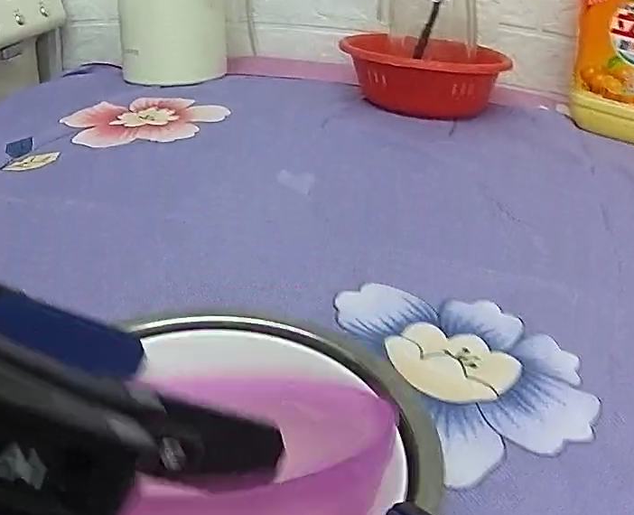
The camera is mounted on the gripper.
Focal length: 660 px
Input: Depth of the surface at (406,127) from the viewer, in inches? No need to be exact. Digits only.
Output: 25
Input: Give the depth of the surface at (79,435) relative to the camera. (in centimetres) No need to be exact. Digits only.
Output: 8
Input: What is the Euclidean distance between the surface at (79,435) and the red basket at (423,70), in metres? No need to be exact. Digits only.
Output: 0.59
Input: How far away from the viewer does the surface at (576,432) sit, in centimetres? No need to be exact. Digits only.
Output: 27
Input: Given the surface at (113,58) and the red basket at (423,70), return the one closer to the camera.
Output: red basket at (423,70)
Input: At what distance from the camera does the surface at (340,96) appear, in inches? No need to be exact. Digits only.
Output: 29
